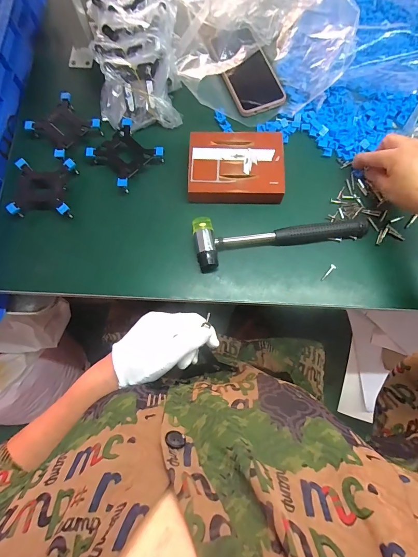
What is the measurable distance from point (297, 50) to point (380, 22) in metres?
0.144

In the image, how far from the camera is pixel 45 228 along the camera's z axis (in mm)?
447

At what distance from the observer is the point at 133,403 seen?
0.949ft

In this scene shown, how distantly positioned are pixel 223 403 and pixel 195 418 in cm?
2.8

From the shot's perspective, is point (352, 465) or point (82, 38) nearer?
point (352, 465)

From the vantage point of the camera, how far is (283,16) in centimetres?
52.2

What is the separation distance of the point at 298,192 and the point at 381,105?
0.665 feet

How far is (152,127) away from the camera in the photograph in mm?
484

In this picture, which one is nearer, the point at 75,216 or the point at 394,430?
the point at 394,430

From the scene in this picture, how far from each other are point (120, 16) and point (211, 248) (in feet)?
1.247

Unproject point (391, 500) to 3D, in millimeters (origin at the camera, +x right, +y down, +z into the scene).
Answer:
(115, 140, 188)

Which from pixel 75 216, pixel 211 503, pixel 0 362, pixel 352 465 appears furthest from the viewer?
pixel 0 362

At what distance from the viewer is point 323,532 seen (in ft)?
0.576

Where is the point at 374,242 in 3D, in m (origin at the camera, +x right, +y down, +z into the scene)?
(0.239, -0.052, 0.432)

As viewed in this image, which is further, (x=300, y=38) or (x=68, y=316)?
(x=68, y=316)

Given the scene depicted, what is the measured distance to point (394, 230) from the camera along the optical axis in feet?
1.423

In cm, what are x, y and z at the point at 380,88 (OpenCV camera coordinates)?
(28.0, -30.8, 48.5)

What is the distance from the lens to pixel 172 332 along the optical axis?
0.351 meters

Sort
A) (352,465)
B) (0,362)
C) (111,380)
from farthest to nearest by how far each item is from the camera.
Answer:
(0,362)
(111,380)
(352,465)

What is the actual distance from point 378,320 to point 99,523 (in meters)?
0.847

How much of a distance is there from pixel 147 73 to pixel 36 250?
31.0cm

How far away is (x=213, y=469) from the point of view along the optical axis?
21.5 centimetres

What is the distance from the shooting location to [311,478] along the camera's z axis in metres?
0.210
